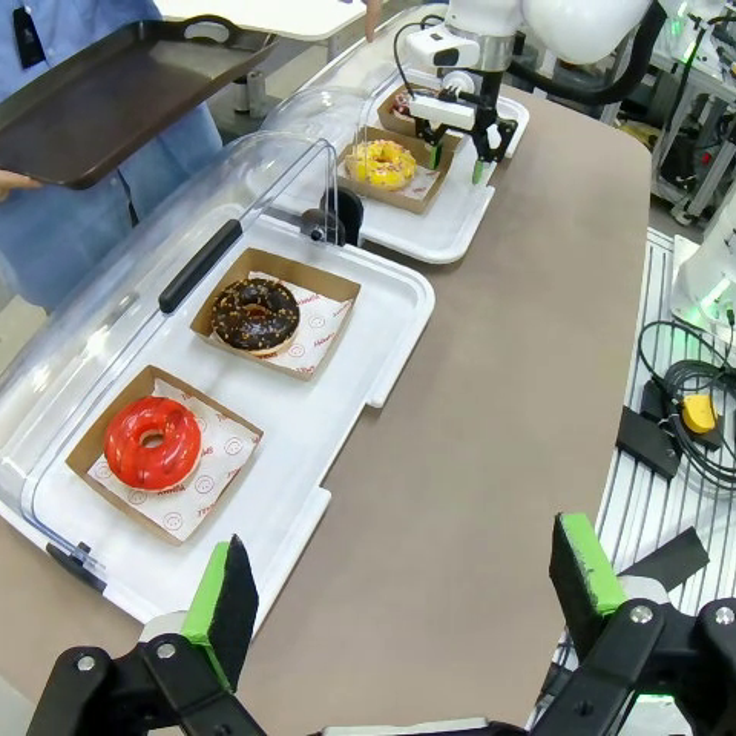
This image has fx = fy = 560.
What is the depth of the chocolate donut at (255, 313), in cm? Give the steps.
True size ≈ 9.0 cm
Edges: (212, 315), (298, 315)
Apparent size = 298 - 212 = 86 px
Depth = focal length · true size / apparent size = 560 · 9.0 / 86 = 58.6 cm
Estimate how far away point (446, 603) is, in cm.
45.9
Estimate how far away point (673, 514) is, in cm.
66.4
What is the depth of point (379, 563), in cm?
47.5
